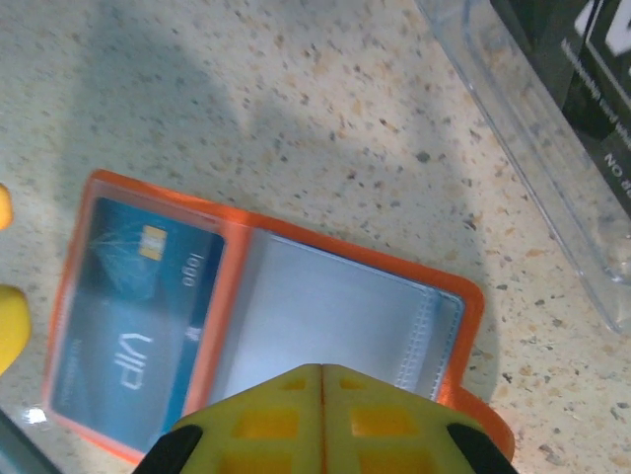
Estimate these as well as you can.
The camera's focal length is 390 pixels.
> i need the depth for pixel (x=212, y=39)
Approximately 15.0 cm
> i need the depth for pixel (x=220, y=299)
Approximately 13.1 cm
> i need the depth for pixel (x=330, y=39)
Approximately 13.0 cm
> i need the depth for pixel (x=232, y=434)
Approximately 6.3 cm
